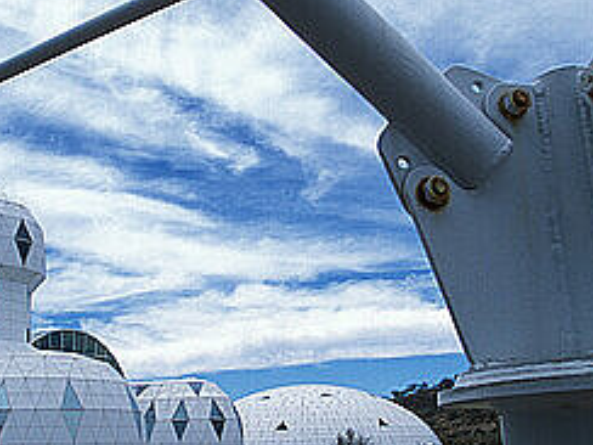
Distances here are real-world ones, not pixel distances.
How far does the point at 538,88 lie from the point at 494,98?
0.31 feet

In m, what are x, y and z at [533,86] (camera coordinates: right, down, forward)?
(0.52, -0.30, 1.77)

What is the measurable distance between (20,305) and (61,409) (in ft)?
25.2

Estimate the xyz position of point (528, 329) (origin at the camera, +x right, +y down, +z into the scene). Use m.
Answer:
(0.48, 0.23, 1.59)

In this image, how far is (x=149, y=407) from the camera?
117 feet

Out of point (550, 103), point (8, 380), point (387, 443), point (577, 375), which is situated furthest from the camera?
point (387, 443)

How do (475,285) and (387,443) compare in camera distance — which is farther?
(387,443)

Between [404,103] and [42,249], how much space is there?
29.8m

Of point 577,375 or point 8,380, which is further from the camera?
point 8,380

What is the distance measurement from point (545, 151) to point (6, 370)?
23768 millimetres

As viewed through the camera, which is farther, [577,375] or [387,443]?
[387,443]

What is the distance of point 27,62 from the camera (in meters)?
4.39

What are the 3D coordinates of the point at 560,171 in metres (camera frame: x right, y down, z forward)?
(0.55, -0.10, 1.67)

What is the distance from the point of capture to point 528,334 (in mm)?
1588

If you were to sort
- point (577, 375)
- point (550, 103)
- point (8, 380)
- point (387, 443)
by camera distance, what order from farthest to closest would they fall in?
point (387, 443)
point (8, 380)
point (550, 103)
point (577, 375)

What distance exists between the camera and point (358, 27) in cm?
153

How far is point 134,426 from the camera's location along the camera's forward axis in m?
23.7

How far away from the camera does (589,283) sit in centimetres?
157

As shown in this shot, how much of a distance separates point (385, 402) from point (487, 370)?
53.6m

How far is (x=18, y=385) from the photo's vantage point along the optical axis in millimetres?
22326

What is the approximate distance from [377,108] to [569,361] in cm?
64

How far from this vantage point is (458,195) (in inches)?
67.9

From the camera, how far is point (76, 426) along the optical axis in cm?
2180
